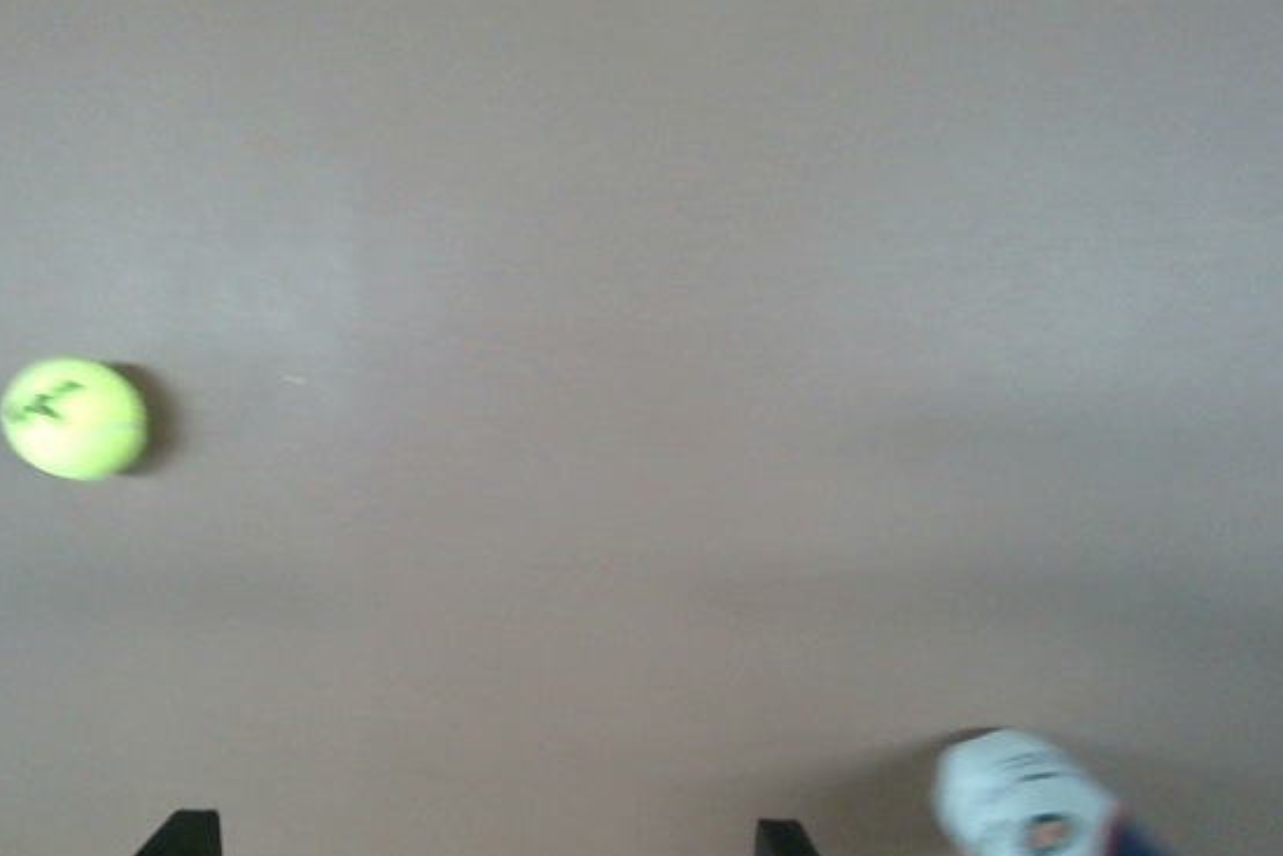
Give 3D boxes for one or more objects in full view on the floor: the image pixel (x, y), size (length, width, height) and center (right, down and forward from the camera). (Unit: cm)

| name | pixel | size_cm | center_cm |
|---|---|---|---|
| yellow tennis ball | [68, 418] | [6.6, 6.4, 6.1] | [-31.5, -0.7, 49.1] |

